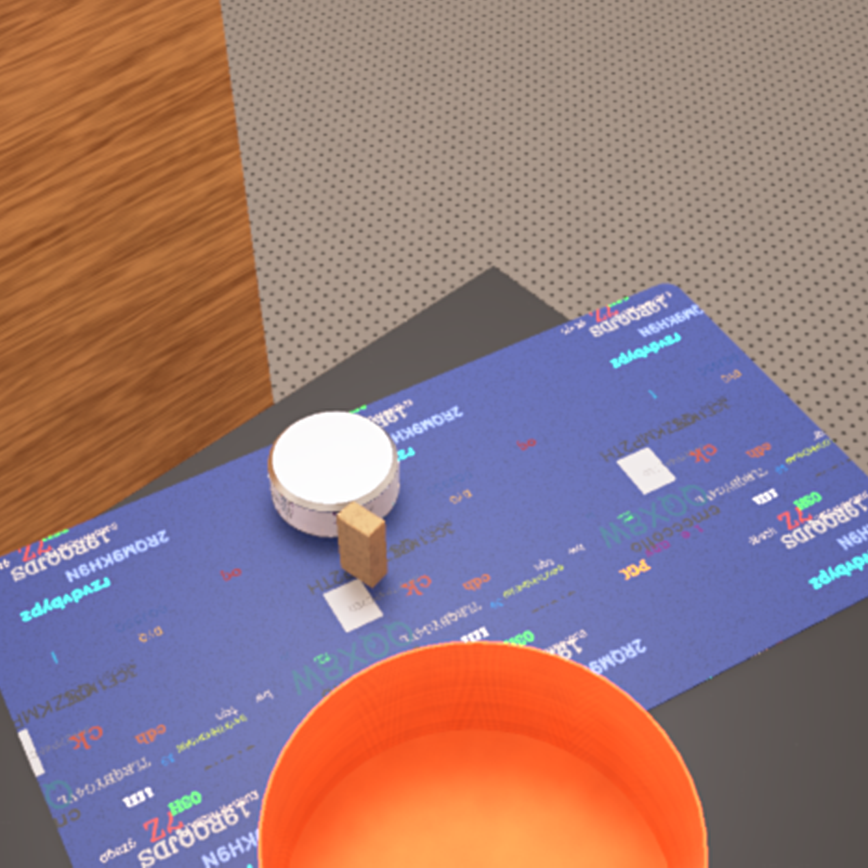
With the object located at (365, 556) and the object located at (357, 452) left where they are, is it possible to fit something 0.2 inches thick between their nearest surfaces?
Yes.
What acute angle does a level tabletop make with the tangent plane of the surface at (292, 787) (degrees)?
89
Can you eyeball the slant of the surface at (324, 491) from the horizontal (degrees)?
0
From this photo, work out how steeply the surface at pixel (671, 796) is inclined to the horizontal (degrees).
89
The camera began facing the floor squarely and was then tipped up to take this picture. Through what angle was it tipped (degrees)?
41
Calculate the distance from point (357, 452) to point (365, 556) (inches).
3.2
